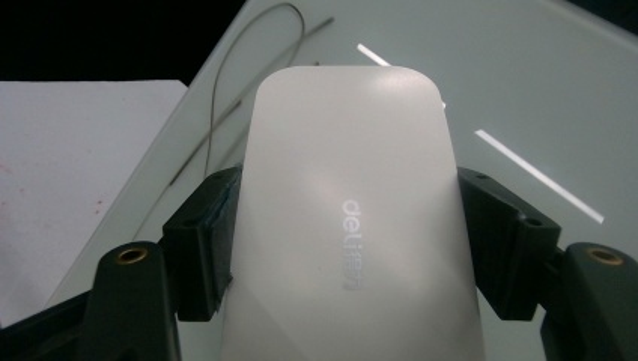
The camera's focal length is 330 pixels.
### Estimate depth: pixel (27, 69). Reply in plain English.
About 15.0 in.

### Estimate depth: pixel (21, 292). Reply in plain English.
About 8.3 in.

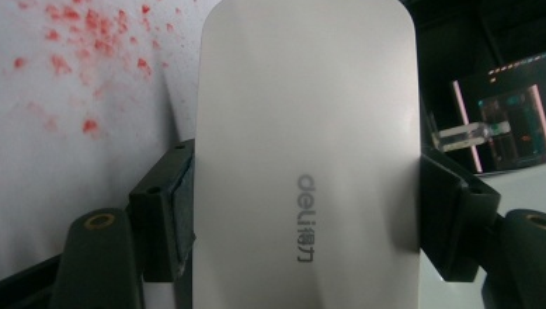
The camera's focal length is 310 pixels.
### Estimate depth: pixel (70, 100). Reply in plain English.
About 3.2 in.

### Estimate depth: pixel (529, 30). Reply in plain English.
About 69.8 in.

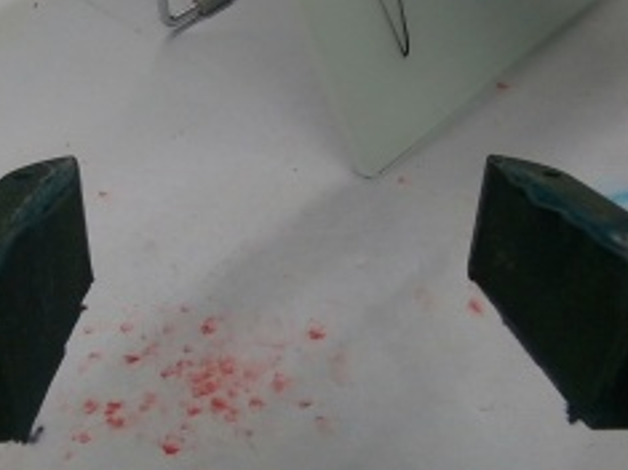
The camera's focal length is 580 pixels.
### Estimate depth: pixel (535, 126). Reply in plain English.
About 8.3 in.

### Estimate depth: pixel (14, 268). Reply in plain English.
About 2.9 in.

